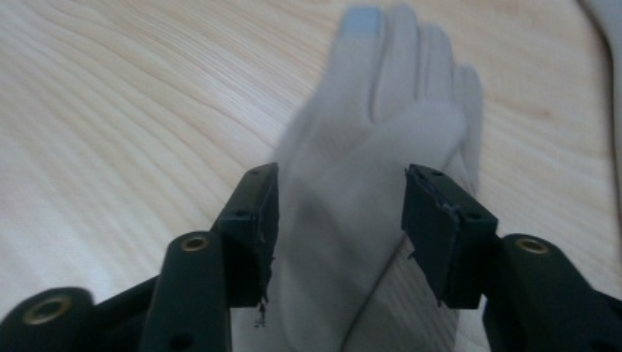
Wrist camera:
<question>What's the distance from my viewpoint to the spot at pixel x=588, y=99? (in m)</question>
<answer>0.157 m</answer>
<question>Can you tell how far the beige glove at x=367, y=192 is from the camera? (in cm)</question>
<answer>11.8 cm</answer>
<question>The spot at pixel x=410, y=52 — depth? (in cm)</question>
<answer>16.7 cm</answer>
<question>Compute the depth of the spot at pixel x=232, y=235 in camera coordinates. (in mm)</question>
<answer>71 mm</answer>
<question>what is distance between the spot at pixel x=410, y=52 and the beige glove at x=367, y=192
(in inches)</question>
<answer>3.6 in</answer>
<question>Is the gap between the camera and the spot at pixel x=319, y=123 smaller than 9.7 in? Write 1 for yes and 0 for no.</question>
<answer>1</answer>
